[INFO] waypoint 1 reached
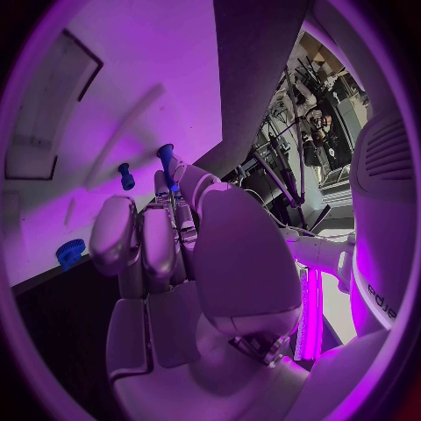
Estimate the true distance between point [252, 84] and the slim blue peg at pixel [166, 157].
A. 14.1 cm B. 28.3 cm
A
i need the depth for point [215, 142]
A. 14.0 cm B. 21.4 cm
B
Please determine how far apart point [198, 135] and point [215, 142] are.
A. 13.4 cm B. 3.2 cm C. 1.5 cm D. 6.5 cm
D
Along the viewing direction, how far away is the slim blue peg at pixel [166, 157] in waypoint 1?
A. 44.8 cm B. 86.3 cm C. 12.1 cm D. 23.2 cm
C
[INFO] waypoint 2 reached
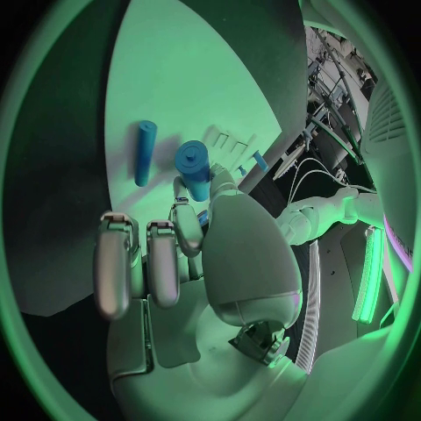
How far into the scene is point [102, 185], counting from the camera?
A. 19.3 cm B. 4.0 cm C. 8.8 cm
C
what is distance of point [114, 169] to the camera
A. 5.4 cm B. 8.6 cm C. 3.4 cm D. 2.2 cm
B
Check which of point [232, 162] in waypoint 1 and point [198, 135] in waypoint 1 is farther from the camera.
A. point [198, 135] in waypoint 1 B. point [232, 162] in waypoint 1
B
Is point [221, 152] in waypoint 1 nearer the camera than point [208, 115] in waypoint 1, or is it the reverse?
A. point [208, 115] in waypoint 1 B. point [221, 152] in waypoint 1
A
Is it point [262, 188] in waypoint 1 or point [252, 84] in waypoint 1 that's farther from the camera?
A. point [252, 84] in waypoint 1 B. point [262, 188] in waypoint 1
B
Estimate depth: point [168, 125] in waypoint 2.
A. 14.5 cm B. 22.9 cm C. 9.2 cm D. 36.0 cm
C
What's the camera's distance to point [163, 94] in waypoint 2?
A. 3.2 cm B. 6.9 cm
B
